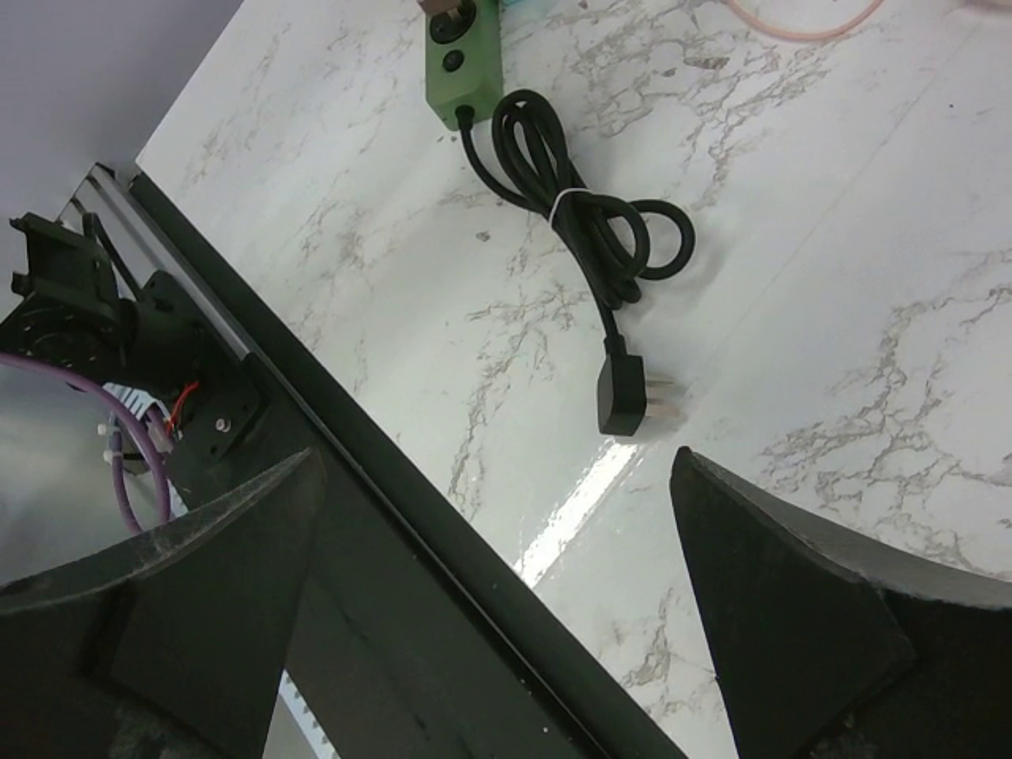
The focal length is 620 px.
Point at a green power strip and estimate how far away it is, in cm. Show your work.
Pixel: (465, 43)
Edge pixels: (426, 65), (502, 65)
Size in pixels = 502 - 426 = 76 px
Real size ≈ 5.2 cm
Depth = focal length * real size / size in pixels = 620 * 5.2 / 76 = 42.4 cm
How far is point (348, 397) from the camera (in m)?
0.426
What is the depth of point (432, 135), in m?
0.446
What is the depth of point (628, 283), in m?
0.328
